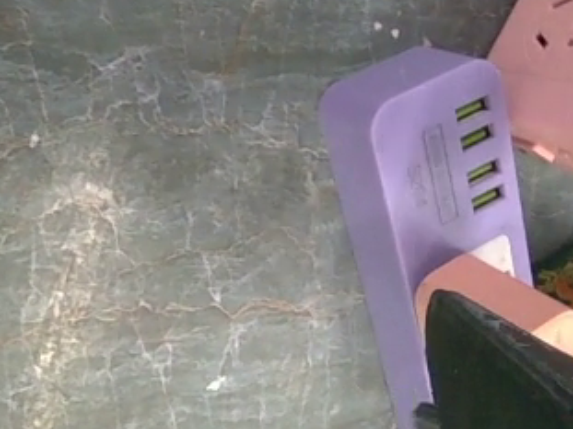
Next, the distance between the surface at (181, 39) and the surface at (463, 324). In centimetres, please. 13.4 cm
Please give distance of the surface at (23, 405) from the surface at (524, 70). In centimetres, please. 19.2 cm
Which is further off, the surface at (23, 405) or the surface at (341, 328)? The surface at (341, 328)
